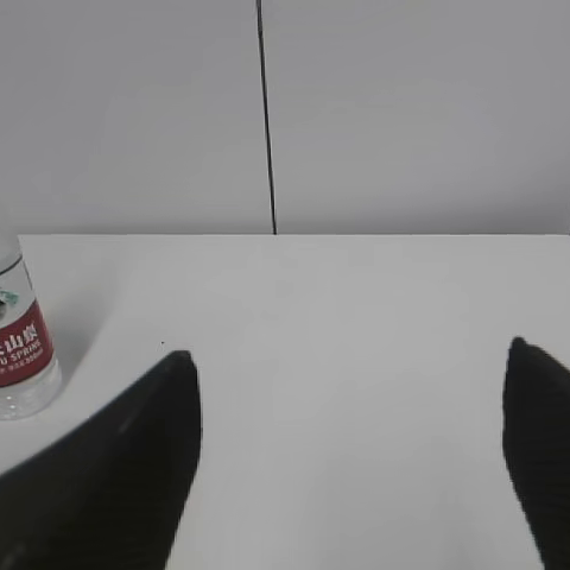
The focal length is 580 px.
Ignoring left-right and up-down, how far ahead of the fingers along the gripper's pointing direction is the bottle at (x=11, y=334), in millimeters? 264 millimeters
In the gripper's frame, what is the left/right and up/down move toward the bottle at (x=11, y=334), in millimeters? left: 236 millimeters / down: 143 millimeters
